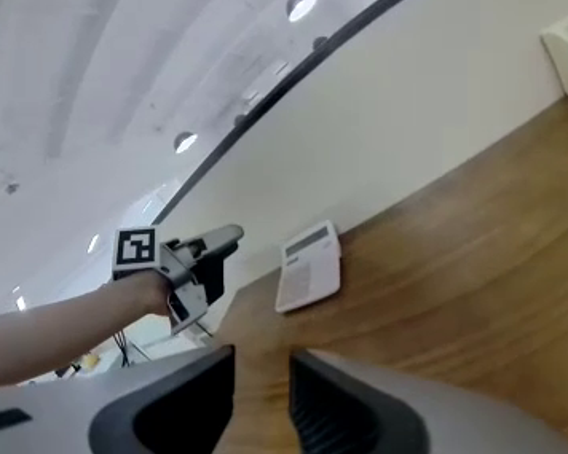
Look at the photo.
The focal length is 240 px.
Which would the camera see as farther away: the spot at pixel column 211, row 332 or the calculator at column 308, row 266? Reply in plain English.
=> The spot at pixel column 211, row 332.
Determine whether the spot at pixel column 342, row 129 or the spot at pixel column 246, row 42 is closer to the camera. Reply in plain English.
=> It looks like the spot at pixel column 342, row 129 is nearer.
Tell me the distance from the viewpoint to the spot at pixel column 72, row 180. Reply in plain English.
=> Roughly 3.28 metres.
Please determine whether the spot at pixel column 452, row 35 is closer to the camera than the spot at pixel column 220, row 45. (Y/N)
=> Y
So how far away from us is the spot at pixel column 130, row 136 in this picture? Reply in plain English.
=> The spot at pixel column 130, row 136 sits about 4.19 metres away.
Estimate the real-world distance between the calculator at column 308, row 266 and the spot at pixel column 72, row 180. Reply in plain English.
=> Approximately 4.78 metres.
